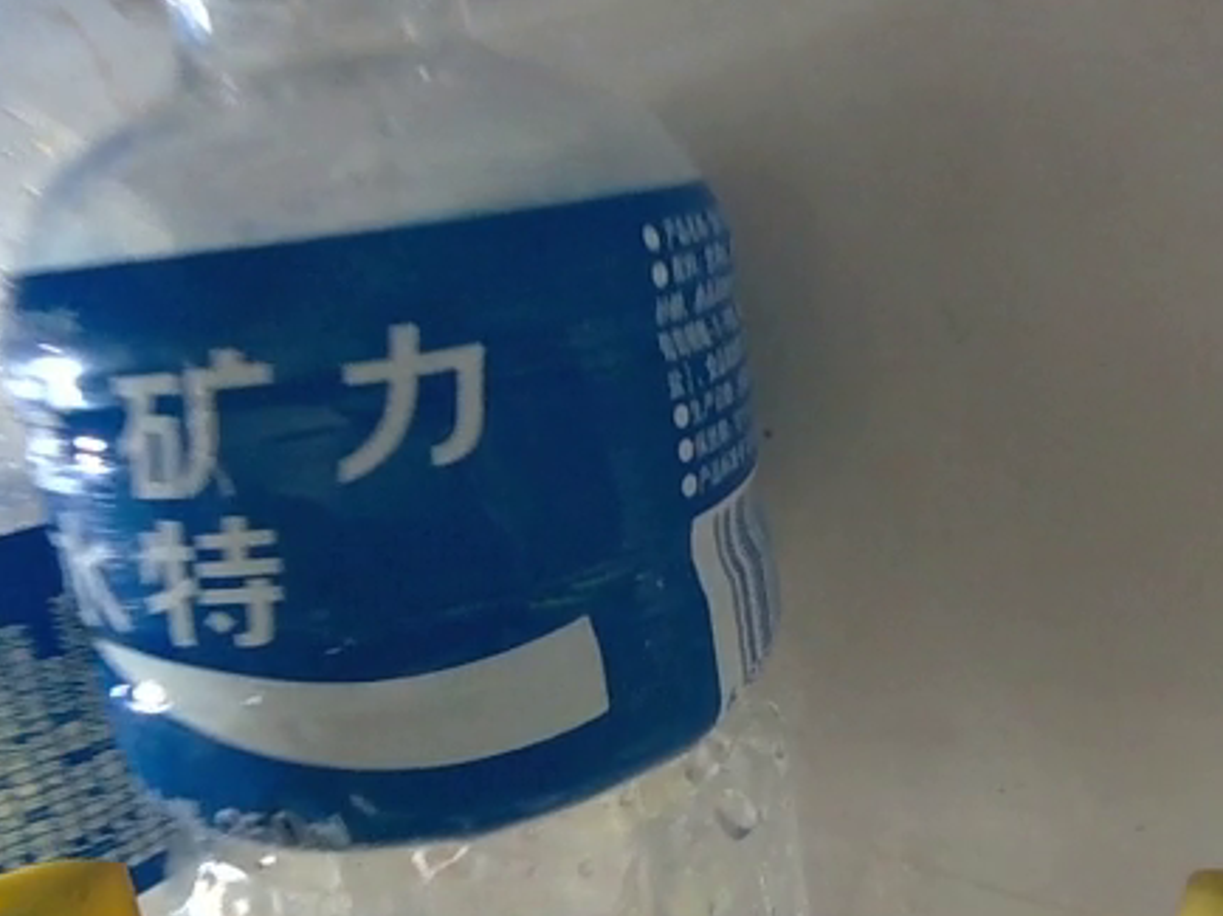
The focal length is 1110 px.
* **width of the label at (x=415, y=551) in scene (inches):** 2.1
